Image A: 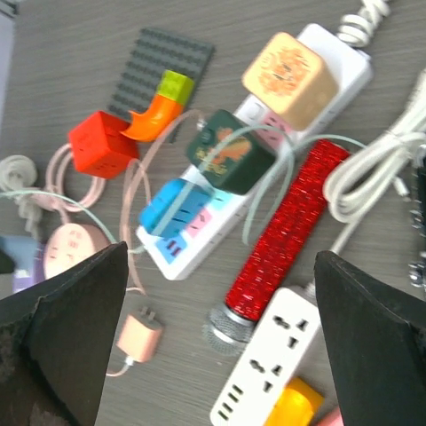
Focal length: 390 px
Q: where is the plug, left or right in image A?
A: left
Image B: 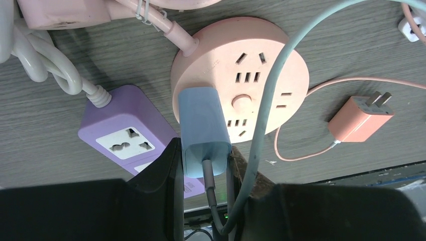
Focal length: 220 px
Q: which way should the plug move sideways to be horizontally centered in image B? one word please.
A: left
